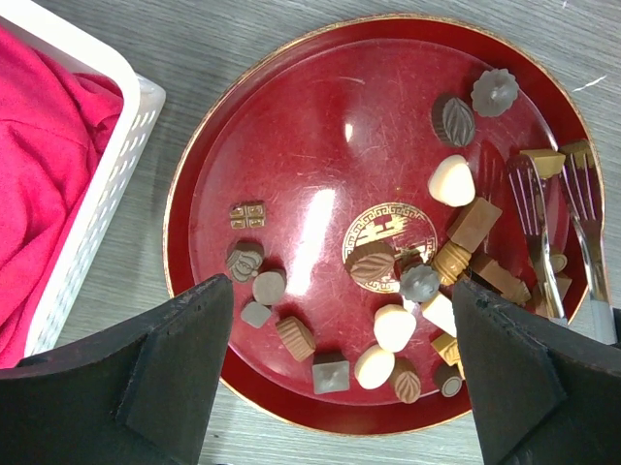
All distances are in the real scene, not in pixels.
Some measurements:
What's the straight distance from the spot at pixel <530, 412> over to the spot at pixel <178, 236>? Roughly is fine. Write numbers in words. Nine inches.
Is it the spot at pixel <178, 236> or the spot at pixel <131, 369> that's farther from the camera? The spot at pixel <178, 236>.
The spot at pixel <530, 412> or the spot at pixel <570, 227>, farther from camera? The spot at pixel <570, 227>.
Could you work out the distance between the spot at pixel <608, 45> and the spot at pixel <106, 160>? Roughly is fine. Write numbers in words. Twelve inches.
Which object, the spot at pixel <608, 45> or the spot at pixel <106, 160>, has more distance to the camera? The spot at pixel <608, 45>.
What's the z-distance of the spot at pixel <231, 143> from the camera? Roughly is fine. Write numbers in words. Eleven inches.
I want to know how far the spot at pixel <570, 227> is from the spot at pixel <131, 369>. Roughly is fine. Write numbers in words. Twelve inches.
